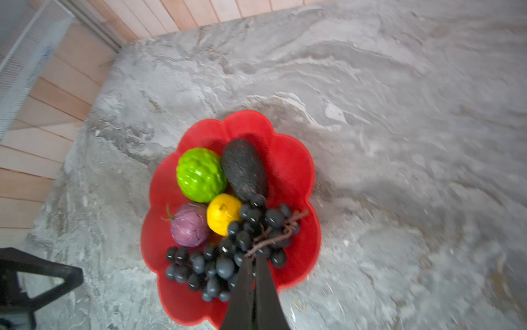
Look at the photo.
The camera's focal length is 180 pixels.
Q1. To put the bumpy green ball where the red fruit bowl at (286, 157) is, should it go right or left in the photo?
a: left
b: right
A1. b

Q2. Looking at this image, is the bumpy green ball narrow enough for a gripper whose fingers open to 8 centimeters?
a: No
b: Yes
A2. b

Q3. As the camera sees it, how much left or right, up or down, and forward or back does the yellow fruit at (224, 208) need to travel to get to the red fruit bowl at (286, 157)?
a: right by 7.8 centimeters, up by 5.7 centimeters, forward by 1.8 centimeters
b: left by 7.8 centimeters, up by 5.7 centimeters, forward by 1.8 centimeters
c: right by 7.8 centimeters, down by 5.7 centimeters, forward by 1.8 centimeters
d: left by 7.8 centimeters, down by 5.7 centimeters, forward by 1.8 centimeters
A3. a

